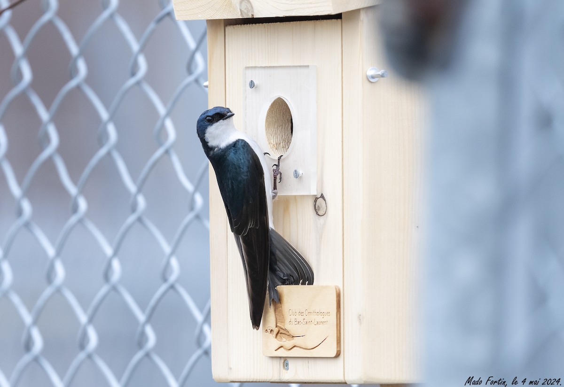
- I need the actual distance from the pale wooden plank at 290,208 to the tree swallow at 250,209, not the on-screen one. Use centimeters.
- 3.8 cm
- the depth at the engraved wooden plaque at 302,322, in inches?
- 27.6 in
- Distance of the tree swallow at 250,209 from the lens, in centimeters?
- 68.3 cm
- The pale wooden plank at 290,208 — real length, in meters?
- 0.235 m
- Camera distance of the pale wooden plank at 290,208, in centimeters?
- 71.1 cm
